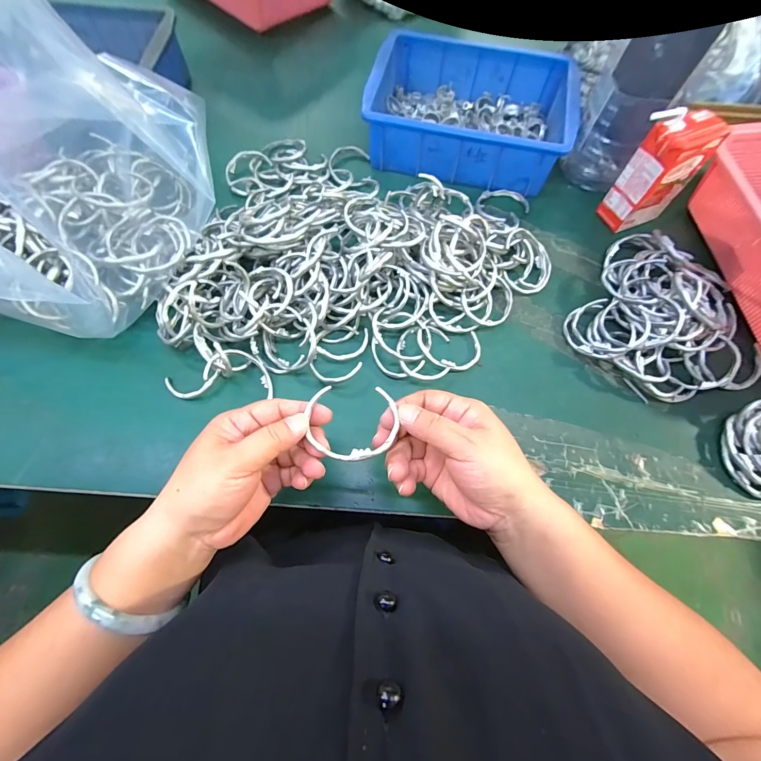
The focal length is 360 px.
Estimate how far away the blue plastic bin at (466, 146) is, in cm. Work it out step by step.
Opposite edges: (362, 94), (578, 131)
Real span ≈ 28.0 cm
Span in pixels = √((578 - 362)² + (131 - 94)²) = 219 px
Depth = focal length · real span / span in pixels = 360 · 28.0 / 219 = 46.0 cm
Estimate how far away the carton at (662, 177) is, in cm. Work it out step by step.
Opposite edges: (700, 109), (613, 233)
Real span ≈ 16.9 cm
Span in pixels = √((700 - 613)² + (233 - 109)²) = 151 px
Depth = focal length · real span / span in pixels = 360 · 16.9 / 151 = 40.3 cm
